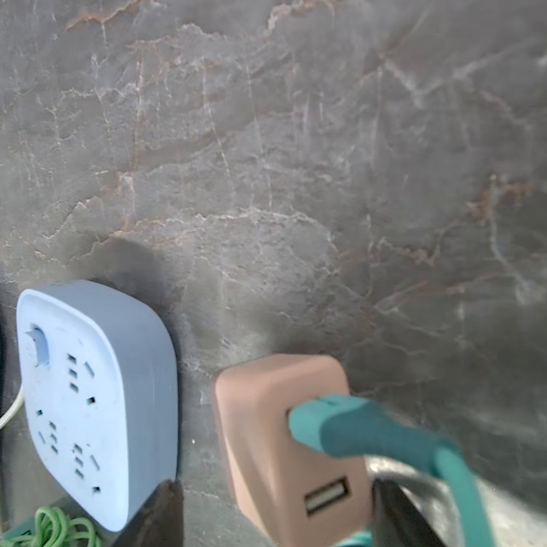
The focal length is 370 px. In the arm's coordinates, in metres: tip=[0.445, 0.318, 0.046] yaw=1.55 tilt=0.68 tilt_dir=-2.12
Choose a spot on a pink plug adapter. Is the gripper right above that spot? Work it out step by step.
Pink plug adapter: at (286, 446)
Going straight down, the gripper lands at: (278, 499)
Error right in the picture ≈ 0.002 m
Error up in the picture ≈ 0.014 m
Picture right, in the arm's axes = (cos(yaw), sin(yaw)) = (cos(1.55), sin(1.55)) = (0.021, 1.000)
Picture up, in the arm's axes = (-sin(yaw), cos(yaw)) = (-1.000, 0.021)
Move = error right · picture right + error up · picture up = 0.002 · (0.021, 1.000) + 0.014 · (-1.000, 0.021) = (-0.014, 0.002) m
Goal = tip + move = (0.445, 0.318) + (-0.014, 0.002) = (0.431, 0.320) m
Length of the move = √((-0.014)² + 0.002²) = 0.014 m
Lined up (within 0.02 m)? 0.014 < 0.02, so yes
